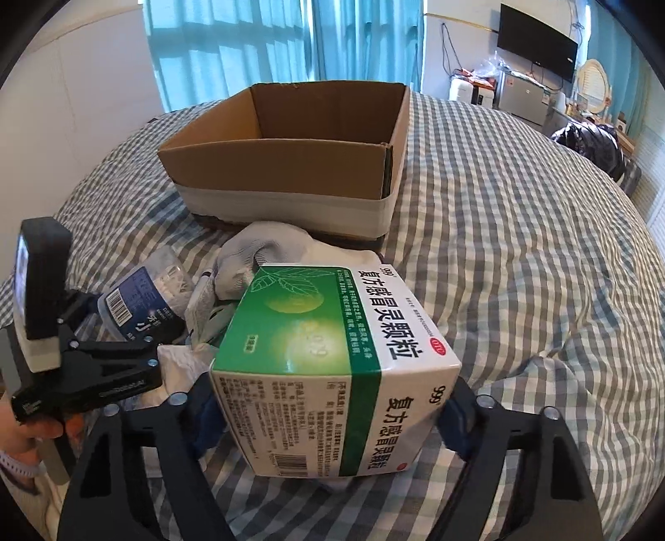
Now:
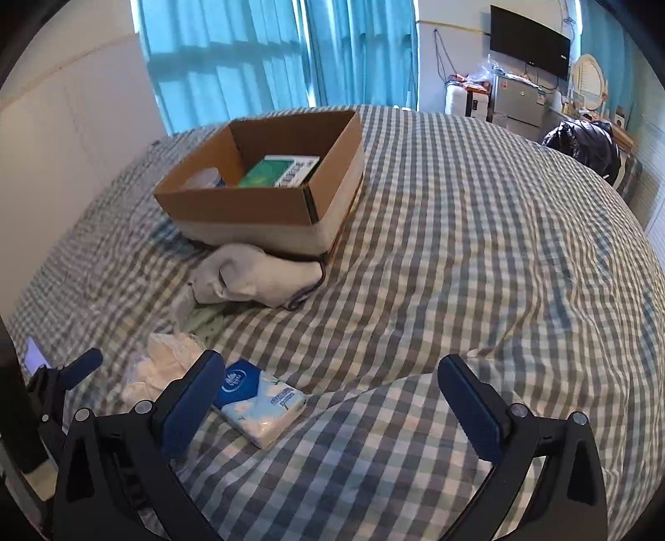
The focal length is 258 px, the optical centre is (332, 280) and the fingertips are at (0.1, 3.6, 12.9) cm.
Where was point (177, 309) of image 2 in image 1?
[195, 309]
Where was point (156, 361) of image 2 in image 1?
[167, 387]
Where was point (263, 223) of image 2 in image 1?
[312, 194]
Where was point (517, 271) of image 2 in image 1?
[569, 269]
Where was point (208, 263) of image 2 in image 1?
[235, 247]
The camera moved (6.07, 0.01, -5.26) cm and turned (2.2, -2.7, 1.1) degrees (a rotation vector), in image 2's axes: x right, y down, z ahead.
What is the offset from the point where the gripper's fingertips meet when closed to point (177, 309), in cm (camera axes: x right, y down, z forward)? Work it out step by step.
Same point in image 1: (195, 309)
Lens distortion: too large to triangulate
Estimated depth ≈ 22.2 cm
Right of the camera ≈ -15.5 cm
Down from the camera ≈ 2.9 cm
From the fingertips = (right, down, depth) - fingertips = (-15.5, 2.9, 22.2) - (0.1, 3.6, 12.9) = (-15.6, -0.7, 9.3) cm
Between the fingers? no
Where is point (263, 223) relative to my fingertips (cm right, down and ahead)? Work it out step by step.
Same point in image 1: (312, 194)
Lens distortion: small
Corrected for the turn = (312, 194) rotated by (-2.2, 2.7, -1.1) degrees = (323, 205)
Parallax in x = 323 - 263 = 60 px
Pixels from centre = 323 - 332 = -9 px
Depth = (focal length · move right - pixels from centre · move ahead) / parallax = (258 · 6.07 - (-9) · (-5.26)) / 60 = (1566.06 - 47.34) / 60 = 1518.72 / 60 = 25.3 cm
Right of the camera ≈ -7.0 cm
Down from the camera ≈ -5.8 cm
From the fingertips = (right, down, depth) - fingertips = (-7.0, -5.8, 25.3) - (0.1, 3.6, 12.9) = (-7.1, -9.4, 12.4) cm
Between the fingers? no
